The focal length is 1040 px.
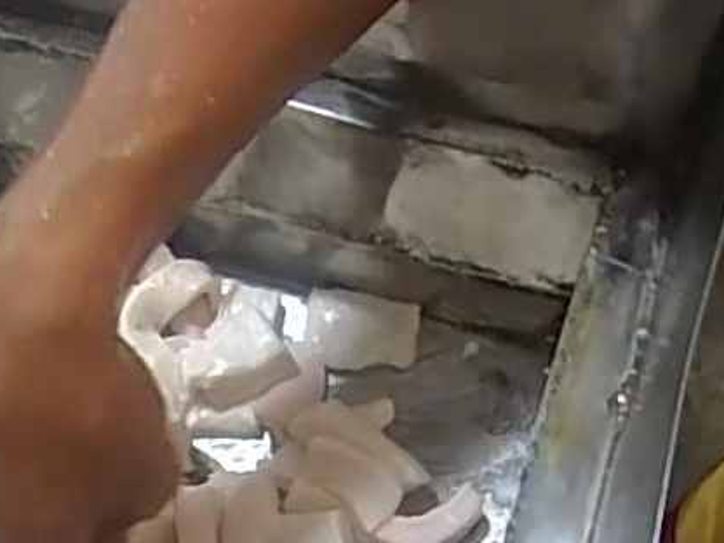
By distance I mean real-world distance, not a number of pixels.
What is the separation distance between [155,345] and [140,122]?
16.7 cm

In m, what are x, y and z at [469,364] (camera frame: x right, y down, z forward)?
(0.046, 0.040, 0.446)

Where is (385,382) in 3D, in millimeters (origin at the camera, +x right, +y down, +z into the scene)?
(10, 47, 443)

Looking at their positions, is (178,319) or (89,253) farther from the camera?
(178,319)

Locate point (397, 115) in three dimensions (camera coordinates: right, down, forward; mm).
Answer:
(15, -65, 433)

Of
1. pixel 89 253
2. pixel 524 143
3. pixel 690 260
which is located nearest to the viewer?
pixel 89 253

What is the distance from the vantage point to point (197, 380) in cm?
43.0

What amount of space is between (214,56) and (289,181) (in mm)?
148

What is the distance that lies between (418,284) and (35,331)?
0.197 m

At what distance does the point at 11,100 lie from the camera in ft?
1.555

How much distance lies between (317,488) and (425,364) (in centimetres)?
7.8

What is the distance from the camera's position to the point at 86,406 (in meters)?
0.300

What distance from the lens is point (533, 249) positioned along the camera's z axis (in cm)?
41.1

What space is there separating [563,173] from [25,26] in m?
0.249

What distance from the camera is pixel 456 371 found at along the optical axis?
17.44 inches

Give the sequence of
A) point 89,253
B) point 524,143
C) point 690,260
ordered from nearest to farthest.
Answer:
point 89,253 → point 690,260 → point 524,143

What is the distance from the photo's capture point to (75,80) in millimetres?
460

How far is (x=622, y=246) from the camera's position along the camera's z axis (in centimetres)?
38.4

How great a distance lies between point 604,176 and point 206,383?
0.182 meters

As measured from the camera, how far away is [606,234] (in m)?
0.386

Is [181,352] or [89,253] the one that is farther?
[181,352]

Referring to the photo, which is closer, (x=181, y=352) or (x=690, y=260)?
(x=690, y=260)

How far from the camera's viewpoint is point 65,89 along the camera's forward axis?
46.1 cm
